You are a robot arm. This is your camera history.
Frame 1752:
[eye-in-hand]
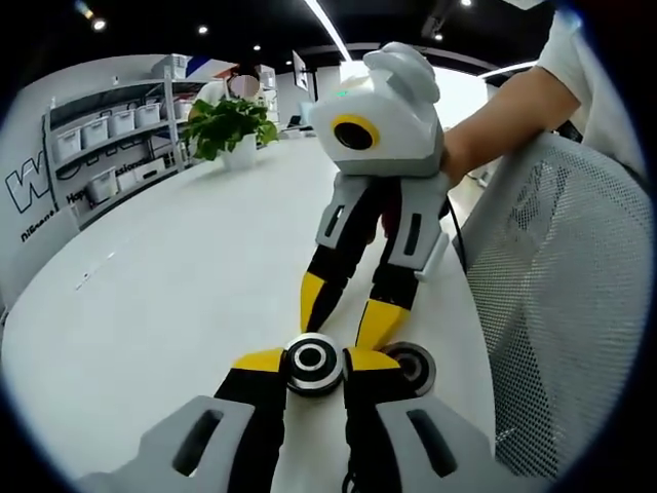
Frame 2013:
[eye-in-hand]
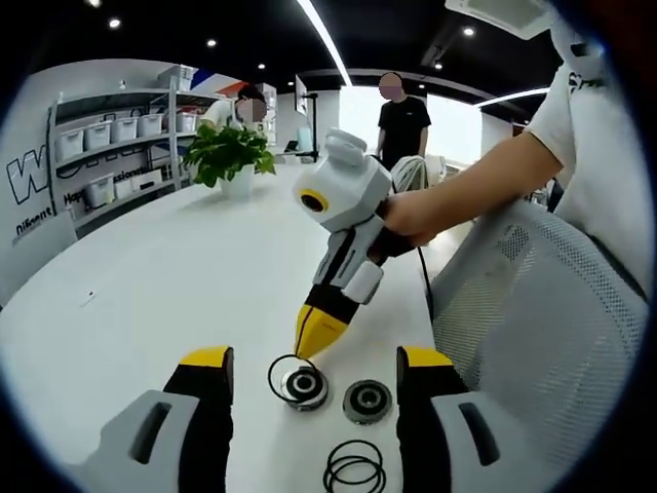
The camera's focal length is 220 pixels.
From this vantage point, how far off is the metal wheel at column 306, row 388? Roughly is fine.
Around 0.16 m.
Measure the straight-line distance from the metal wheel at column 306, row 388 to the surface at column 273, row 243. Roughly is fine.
Around 0.32 m.
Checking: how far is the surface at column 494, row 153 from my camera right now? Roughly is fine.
Around 0.19 m.
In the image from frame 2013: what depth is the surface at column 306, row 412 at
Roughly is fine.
Around 0.15 m.
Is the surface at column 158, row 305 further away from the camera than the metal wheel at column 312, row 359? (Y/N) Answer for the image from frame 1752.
Y.
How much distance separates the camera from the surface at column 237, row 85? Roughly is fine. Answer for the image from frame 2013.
Around 3.16 m.
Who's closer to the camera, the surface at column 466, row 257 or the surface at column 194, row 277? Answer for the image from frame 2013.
The surface at column 466, row 257.
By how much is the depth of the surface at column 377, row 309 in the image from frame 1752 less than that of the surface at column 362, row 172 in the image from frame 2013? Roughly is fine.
0.05 m.
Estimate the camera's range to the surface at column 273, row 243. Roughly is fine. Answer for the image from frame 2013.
Around 0.44 m.
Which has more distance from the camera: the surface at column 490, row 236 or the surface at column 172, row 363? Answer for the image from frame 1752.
The surface at column 490, row 236.
